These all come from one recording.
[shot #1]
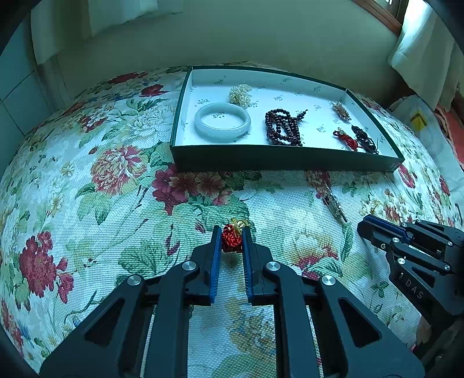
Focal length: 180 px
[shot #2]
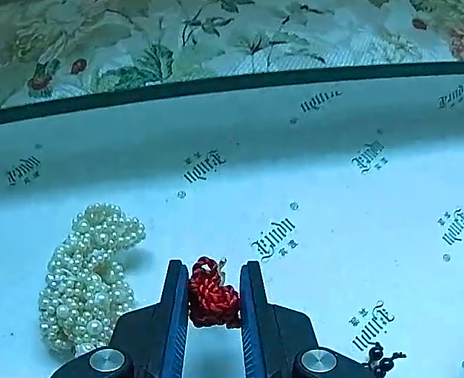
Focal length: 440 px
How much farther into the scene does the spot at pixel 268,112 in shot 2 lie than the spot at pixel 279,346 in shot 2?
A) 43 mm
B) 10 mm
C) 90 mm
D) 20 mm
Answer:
C) 90 mm
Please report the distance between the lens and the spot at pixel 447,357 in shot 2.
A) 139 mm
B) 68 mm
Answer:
A) 139 mm
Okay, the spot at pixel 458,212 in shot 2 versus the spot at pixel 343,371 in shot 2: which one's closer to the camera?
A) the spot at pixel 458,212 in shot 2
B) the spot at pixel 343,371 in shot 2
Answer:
B) the spot at pixel 343,371 in shot 2
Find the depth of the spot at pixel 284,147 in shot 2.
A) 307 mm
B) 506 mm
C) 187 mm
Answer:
C) 187 mm
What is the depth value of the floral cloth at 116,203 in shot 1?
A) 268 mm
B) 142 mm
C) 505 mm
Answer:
B) 142 mm
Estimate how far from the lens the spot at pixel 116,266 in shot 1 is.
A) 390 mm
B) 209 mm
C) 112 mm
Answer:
C) 112 mm
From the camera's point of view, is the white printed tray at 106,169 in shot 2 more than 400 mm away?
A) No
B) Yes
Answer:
A) No
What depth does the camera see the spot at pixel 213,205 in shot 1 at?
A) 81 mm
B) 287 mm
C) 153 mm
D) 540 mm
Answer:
C) 153 mm
